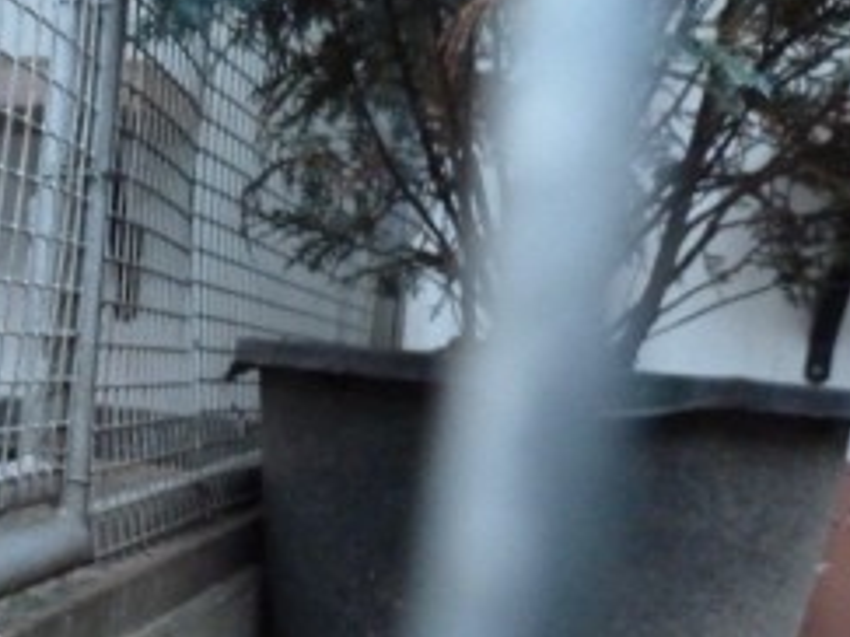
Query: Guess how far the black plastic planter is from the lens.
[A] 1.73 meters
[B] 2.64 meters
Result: [A] 1.73 meters
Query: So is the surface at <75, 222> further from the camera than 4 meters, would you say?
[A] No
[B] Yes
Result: [A] No
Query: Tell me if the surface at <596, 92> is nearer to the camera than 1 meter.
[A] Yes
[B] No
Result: [A] Yes
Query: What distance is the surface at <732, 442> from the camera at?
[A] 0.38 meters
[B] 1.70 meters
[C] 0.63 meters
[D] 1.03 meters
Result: [B] 1.70 meters
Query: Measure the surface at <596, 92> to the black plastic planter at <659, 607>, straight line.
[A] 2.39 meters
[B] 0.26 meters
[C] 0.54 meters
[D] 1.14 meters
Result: [D] 1.14 meters
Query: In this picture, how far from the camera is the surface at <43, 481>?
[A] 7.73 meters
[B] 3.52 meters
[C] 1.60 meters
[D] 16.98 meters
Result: [C] 1.60 meters
